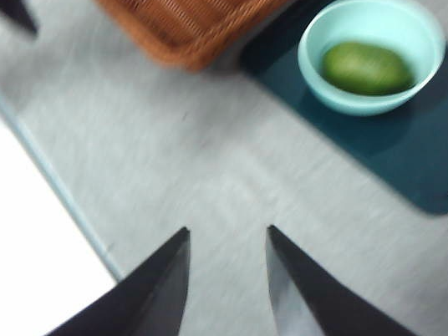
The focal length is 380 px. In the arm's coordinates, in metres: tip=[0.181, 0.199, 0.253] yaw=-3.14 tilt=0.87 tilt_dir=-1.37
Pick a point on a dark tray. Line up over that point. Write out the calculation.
Dark tray: pixel (421, 150)
Spot straight below the gripper: (285, 305)
Gap right in the image: about 0.132 m
Gap up in the image: about 0.132 m
Image right, in the arm's axes = (cos(yaw), sin(yaw)) = (cos(-3.14), sin(-3.14)) = (-1.000, -0.002)
Image up, in the arm's axes = (-sin(yaw), cos(yaw)) = (0.002, -1.000)
Move = gap right * image right + gap up * image up = 0.132 * (-1.000, -0.002) + 0.132 * (0.002, -1.000) = (-0.132, -0.132) m
Goal = tip + move = (0.181, 0.199) + (-0.132, -0.132) = (0.049, 0.067) m
Distance to move = sqrt((-0.132)^2 + (-0.132)^2) = 0.187 m
Lined up before moving (within 0.02 m)? 0.187 >= 0.02, so no
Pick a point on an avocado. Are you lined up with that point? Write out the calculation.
Avocado: pixel (368, 68)
Spot straight below the gripper: (285, 305)
Gap right in the image: about 0.090 m
Gap up in the image: about 0.191 m
Image right, in the arm's axes = (cos(yaw), sin(yaw)) = (cos(-3.14), sin(-3.14)) = (-1.000, -0.002)
Image up, in the arm's axes = (-sin(yaw), cos(yaw)) = (0.002, -1.000)
Move = gap right * image right + gap up * image up = 0.090 * (-1.000, -0.002) + 0.191 * (0.002, -1.000) = (-0.090, -0.191) m
Goal = tip + move = (0.181, 0.199) + (-0.090, -0.191) = (0.091, 0.008) m
Distance to move = sqrt((-0.090)^2 + (-0.191)^2) = 0.211 m
Lined up (within 0.02 m)? 0.211 >= 0.02, so no
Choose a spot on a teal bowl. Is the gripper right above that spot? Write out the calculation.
Teal bowl: pixel (320, 49)
Spot straight below the gripper: (285, 305)
Gap right in the image: about 0.053 m
Gap up in the image: about 0.239 m
Image right, in the arm's axes = (cos(yaw), sin(yaw)) = (cos(-3.14), sin(-3.14)) = (-1.000, -0.002)
Image up, in the arm's axes = (-sin(yaw), cos(yaw)) = (0.002, -1.000)
Move = gap right * image right + gap up * image up = 0.053 * (-1.000, -0.002) + 0.239 * (0.002, -1.000) = (-0.053, -0.239) m
Goal = tip + move = (0.181, 0.199) + (-0.053, -0.239) = (0.128, -0.040) m
Distance to move = sqrt((-0.053)^2 + (-0.239)^2) = 0.245 m
Lined up (within 0.02 m)? 0.245 >= 0.02, so no
